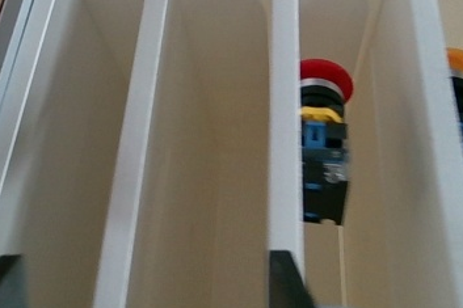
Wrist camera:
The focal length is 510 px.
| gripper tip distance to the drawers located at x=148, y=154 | 2.7 inches |
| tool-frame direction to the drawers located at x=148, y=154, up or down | up |
